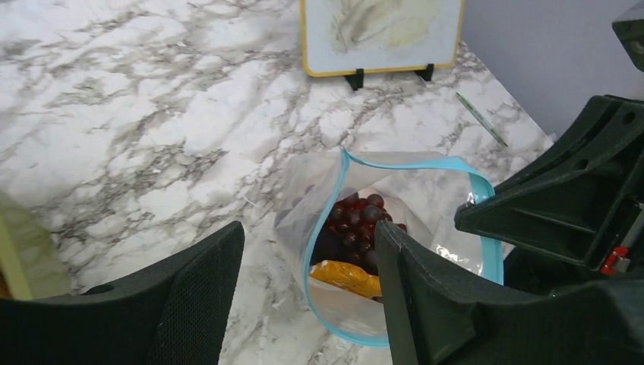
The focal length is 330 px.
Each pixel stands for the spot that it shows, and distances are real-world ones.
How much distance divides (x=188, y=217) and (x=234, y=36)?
0.30m

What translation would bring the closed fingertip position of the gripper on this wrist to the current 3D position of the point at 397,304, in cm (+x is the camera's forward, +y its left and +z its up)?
(-4.2, -3.1, -2.0)

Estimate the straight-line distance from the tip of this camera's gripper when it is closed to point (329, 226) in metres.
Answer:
0.21

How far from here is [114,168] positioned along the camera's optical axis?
39.6 centimetres

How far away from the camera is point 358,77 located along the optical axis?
52.7cm

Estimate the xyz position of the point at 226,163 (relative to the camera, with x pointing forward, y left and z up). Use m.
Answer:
(0.441, 0.132, 0.032)

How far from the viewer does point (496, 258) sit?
0.782 ft

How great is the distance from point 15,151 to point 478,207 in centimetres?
48.4

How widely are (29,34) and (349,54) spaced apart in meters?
0.43

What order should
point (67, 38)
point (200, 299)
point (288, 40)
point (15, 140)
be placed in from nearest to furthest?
point (200, 299) → point (15, 140) → point (67, 38) → point (288, 40)

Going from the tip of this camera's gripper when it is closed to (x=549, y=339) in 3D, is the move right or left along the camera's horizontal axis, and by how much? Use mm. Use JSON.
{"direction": "right", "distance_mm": 36}

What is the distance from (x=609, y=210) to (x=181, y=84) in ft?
1.59

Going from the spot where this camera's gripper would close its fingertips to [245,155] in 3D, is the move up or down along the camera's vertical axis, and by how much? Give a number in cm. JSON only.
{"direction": "up", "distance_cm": 6.1}

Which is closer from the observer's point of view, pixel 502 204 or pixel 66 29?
pixel 502 204

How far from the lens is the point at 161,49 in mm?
472

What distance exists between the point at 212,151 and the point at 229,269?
1.132ft

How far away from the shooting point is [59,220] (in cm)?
36.0

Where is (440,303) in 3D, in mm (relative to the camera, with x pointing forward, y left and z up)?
(70, -25, -25)

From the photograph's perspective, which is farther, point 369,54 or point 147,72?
point 369,54

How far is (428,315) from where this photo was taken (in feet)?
0.25

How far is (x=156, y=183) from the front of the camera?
0.40 meters

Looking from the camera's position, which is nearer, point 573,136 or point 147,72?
point 573,136

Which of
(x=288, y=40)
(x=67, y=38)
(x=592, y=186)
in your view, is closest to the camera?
(x=592, y=186)

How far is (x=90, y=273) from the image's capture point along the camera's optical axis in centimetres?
35.1

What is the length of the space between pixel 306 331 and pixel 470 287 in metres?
0.36

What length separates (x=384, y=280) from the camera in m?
0.13

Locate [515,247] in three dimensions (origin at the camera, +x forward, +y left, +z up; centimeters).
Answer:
(52.9, -30.9, -9.9)
